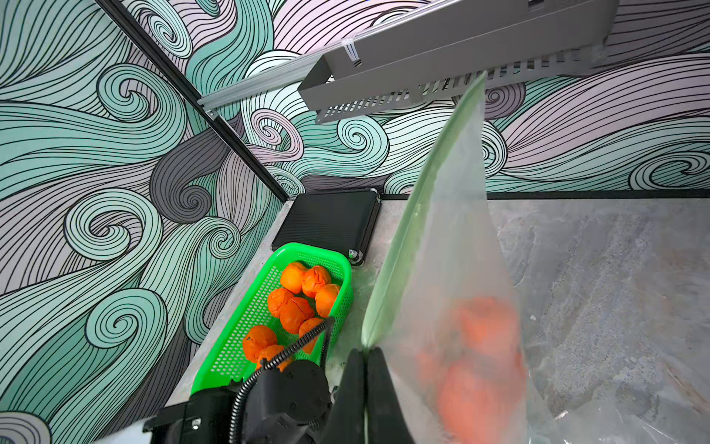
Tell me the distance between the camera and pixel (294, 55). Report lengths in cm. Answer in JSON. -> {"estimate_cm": 51.0}
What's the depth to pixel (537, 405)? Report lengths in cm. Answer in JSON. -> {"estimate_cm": 36.7}
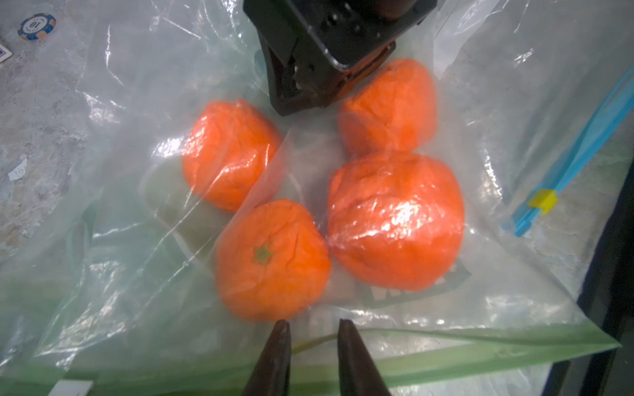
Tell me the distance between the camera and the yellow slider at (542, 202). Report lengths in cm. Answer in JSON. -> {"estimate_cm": 13.9}
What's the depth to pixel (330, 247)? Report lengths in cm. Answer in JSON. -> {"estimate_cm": 10.6}
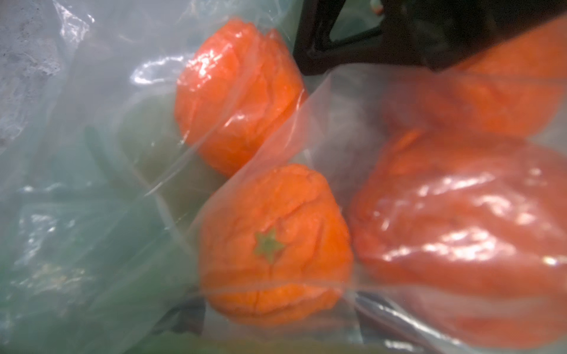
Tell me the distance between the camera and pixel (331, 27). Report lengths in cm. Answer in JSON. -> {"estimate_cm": 9.5}
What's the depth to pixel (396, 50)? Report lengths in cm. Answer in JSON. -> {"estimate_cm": 6.3}
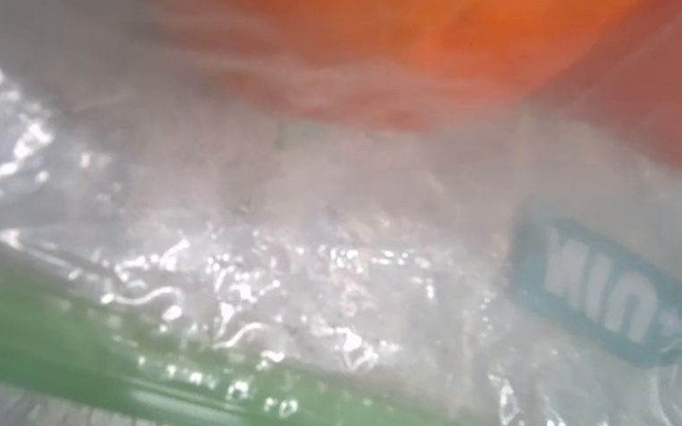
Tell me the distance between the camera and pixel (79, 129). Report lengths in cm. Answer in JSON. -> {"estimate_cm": 8.3}
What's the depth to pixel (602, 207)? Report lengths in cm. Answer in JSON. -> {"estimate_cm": 14.8}
